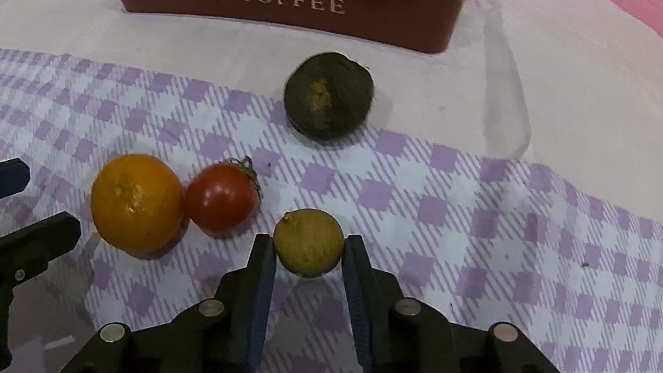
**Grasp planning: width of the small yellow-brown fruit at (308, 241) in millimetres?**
That'd be about 25 millimetres.

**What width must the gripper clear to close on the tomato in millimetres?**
Just about 31 millimetres.

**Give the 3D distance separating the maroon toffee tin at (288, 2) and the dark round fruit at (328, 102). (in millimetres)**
I get 75 millimetres.

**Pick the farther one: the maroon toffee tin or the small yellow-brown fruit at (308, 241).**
It would be the maroon toffee tin.

